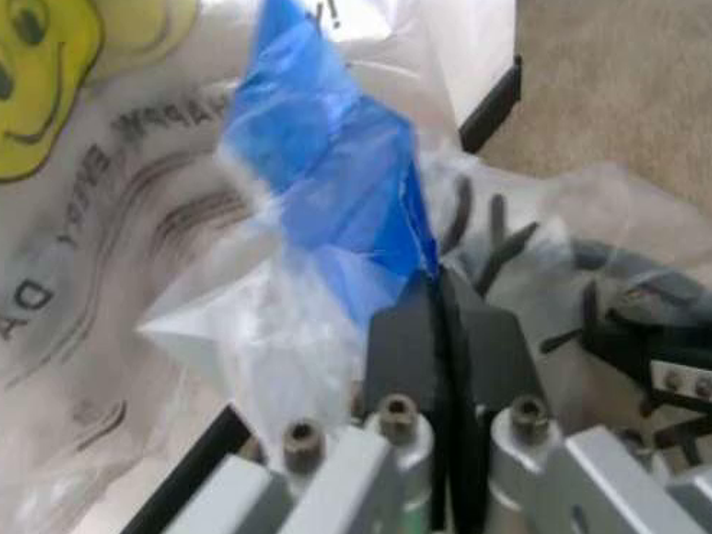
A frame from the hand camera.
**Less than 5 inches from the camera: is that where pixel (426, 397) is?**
yep

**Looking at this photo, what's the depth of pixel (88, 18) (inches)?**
Estimated at 10.5 inches.

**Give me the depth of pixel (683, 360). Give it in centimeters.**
Roughly 15.3 centimeters from the viewpoint.

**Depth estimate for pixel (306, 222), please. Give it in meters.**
Somewhere near 0.160 meters.

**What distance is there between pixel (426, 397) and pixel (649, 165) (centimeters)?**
Somewhere around 63.1 centimeters.

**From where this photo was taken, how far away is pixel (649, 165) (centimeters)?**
It's 59.1 centimeters away.

